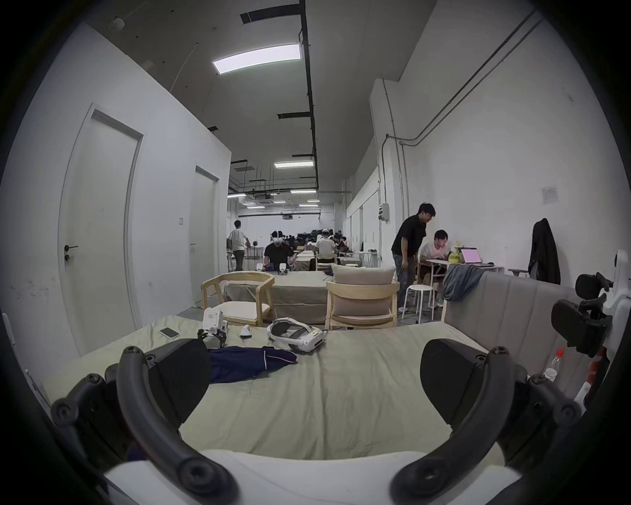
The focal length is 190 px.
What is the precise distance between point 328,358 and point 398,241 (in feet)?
7.269

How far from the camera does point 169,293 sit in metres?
1.979

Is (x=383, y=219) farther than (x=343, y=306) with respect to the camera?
Yes

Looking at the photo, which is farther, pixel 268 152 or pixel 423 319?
pixel 268 152

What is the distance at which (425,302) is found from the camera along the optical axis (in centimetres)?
255.1

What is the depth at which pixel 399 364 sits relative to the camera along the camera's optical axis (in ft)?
2.147

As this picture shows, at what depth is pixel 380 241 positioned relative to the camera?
4.518 metres

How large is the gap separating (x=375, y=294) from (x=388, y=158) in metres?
3.680

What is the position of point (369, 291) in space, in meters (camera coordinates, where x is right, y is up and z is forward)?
(0.342, -0.245, 1.153)

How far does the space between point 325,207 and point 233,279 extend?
6.491m

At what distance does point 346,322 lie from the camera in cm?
129.7

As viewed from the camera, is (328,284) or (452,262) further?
(452,262)

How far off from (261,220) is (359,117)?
540.6 cm

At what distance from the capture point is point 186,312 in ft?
7.361

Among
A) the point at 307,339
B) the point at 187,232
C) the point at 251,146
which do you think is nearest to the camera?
the point at 307,339

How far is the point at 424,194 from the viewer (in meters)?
3.320

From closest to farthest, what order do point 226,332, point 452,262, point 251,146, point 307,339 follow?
point 307,339, point 226,332, point 452,262, point 251,146

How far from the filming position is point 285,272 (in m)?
2.943

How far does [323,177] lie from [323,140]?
1987mm

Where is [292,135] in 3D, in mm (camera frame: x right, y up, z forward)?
(-915, 4549, 6312)

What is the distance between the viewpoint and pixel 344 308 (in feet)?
4.254

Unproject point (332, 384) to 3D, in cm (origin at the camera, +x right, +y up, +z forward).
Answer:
(5.9, -47.5, 57.1)

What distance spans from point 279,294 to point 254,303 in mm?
532
